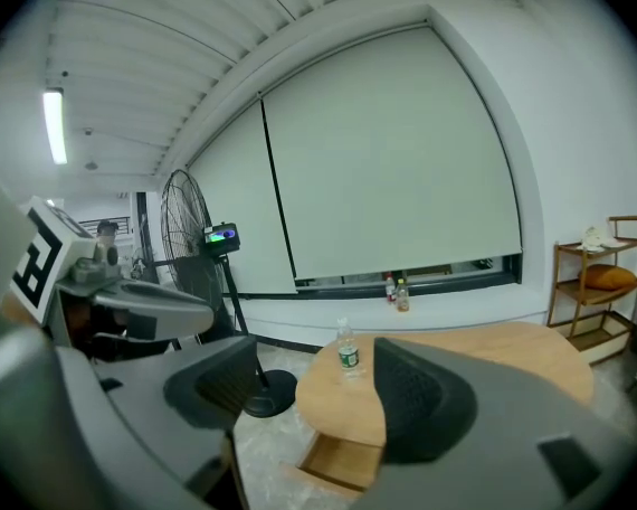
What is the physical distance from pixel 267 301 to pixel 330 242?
3.486 ft

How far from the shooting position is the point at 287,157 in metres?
1.342

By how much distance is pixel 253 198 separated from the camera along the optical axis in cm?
158.7

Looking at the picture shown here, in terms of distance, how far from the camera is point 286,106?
125.4 cm

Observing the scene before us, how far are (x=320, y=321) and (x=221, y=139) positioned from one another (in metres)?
2.357

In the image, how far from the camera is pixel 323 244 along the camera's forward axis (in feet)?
4.396

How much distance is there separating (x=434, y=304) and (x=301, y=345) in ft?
3.628

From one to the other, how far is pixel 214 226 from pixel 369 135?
117.4 cm

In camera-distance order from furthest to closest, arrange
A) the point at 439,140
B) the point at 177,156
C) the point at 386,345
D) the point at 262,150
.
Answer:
the point at 177,156 → the point at 262,150 → the point at 439,140 → the point at 386,345

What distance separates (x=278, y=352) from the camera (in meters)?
1.435

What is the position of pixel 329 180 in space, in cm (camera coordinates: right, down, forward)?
(8.3, -56.6, 122.8)

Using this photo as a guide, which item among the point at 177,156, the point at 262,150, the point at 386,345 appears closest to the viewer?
the point at 386,345

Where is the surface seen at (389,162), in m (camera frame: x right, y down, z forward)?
(0.484, -0.624, 1.024)

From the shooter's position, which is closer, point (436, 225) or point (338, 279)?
point (436, 225)

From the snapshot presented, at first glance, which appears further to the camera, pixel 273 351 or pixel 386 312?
pixel 273 351

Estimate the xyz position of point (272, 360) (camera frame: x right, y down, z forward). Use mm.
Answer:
(-408, 945, 1332)

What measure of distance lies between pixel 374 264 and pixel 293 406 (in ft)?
3.572

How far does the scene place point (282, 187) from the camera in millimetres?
1418

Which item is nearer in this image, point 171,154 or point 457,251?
point 457,251

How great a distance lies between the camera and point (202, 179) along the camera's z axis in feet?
6.499

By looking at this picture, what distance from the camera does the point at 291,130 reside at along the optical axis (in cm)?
128.2

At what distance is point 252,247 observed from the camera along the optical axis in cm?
170.0

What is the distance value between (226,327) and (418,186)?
7.478 feet
